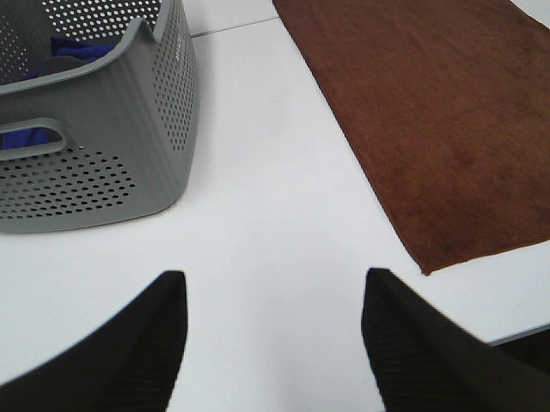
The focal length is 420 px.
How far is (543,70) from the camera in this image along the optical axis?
0.538m

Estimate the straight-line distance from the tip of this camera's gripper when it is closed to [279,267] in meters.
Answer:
0.290

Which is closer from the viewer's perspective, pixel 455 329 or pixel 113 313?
pixel 455 329

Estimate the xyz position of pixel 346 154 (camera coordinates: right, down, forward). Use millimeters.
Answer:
(85, -39, 493)

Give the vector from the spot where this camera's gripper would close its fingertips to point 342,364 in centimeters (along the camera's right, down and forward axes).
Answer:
(5.6, 11.1, 22.4)

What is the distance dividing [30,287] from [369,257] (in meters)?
0.336

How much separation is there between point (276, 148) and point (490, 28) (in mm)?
369

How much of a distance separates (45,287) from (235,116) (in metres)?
0.293

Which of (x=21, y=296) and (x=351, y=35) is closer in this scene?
(x=21, y=296)

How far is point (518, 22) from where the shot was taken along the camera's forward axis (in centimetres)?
61.1

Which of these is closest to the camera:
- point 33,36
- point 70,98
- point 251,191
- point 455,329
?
point 455,329

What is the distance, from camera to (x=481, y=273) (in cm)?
38.1

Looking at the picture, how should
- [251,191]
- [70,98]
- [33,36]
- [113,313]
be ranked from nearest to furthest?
[70,98] → [113,313] → [251,191] → [33,36]

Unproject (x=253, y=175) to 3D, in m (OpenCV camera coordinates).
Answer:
(-0.022, -0.014, 0.487)

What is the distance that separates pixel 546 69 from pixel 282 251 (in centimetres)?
41.3

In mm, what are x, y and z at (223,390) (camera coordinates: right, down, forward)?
(-40, 163, 342)

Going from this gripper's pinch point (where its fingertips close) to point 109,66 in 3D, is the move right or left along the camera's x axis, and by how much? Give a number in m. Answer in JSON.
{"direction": "left", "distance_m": 0.122}

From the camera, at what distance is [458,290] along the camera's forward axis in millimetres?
373

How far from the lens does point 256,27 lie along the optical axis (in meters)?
0.691

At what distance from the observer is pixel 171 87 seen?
1.444 feet

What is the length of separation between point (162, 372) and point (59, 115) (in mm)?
290

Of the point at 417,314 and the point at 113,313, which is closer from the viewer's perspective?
the point at 417,314

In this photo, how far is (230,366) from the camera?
35.3cm

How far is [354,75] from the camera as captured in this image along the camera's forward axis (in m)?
0.580

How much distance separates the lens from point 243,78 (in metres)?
0.609

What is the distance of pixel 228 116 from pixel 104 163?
0.696 feet

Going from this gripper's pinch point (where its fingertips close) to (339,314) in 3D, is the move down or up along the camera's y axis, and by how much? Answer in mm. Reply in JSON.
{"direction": "down", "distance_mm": 79}
